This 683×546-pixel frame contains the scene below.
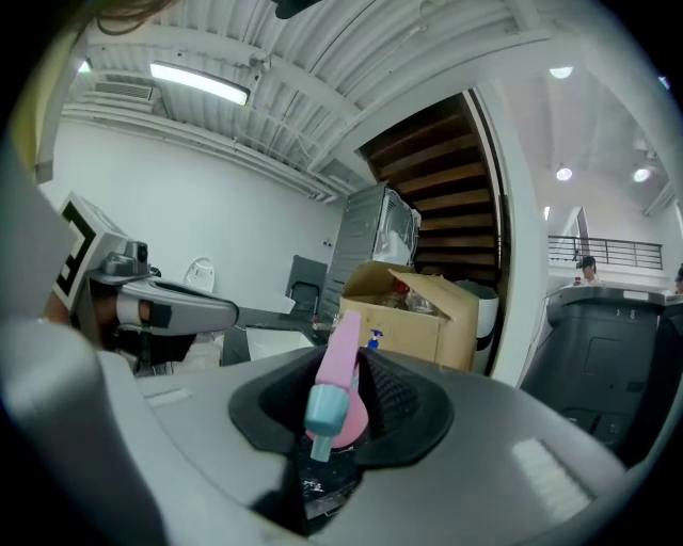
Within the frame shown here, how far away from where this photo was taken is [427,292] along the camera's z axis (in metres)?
0.470

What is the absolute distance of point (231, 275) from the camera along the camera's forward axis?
2101 mm

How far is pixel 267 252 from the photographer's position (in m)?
2.408

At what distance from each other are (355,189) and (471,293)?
7.261 ft

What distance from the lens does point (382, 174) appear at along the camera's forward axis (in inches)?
71.03

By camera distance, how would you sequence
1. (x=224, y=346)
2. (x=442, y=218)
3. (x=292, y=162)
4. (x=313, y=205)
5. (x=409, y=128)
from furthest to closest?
(x=313, y=205)
(x=292, y=162)
(x=442, y=218)
(x=409, y=128)
(x=224, y=346)

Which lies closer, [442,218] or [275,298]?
[275,298]

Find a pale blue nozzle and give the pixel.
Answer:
(322, 411)

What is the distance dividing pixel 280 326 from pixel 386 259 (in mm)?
812

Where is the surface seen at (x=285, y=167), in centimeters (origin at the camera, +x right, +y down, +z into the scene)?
(-85.7, -147.9, 203.7)

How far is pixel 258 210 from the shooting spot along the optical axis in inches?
90.00

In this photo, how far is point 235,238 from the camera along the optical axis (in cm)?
211.1

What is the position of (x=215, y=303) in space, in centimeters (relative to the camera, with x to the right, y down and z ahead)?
(-11.5, 3.0, 11.9)

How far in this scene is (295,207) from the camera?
263.2 centimetres

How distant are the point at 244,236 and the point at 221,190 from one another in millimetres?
802

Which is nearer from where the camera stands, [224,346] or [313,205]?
[224,346]

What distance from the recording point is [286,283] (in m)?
2.621

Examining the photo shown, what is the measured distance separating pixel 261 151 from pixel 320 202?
135.9 cm
